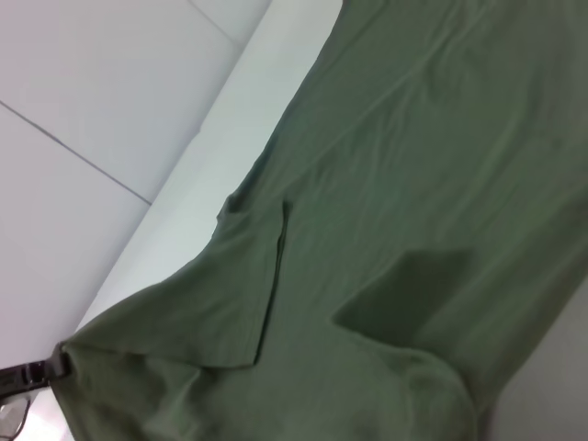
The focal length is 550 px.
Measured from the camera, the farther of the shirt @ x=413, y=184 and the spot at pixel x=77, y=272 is the spot at pixel x=77, y=272.
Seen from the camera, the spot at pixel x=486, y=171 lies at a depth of 0.37 metres.
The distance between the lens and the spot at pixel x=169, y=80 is 1.08 metres.
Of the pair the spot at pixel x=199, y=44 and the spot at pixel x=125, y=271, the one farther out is the spot at pixel x=199, y=44.
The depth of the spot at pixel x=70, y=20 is 0.98 metres.
